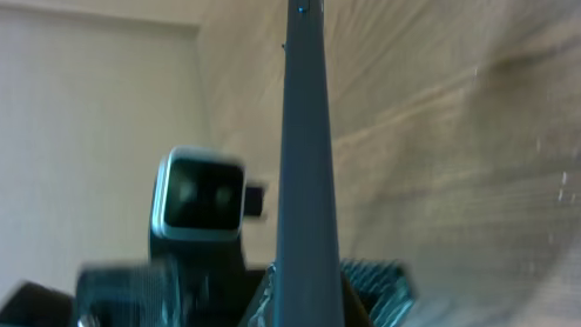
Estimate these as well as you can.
1. how far apart the surface at column 567, row 204 and the surface at column 146, row 121
Reply in plain English.
~31.1 inches
2. I'm wondering how far the surface at column 113, row 195 is from the surface at column 558, row 165. Reply in plain English.
They're about 30.5 inches apart.
3. If I'm looking through this camera, how far away is the surface at column 146, row 192? Reply in plain English.
The camera is 32.1 inches from the surface at column 146, row 192.
4. At what distance from the camera does the surface at column 567, row 204 appear? Reply in plain English.
8.1 inches from the camera.
5. Along the viewing direction, how far away is the surface at column 348, row 93? Reply in plain English.
15.1 inches, roughly.
6. In this picture, how far from the camera is the surface at column 146, row 121? Reply in plain English.
32.9 inches.
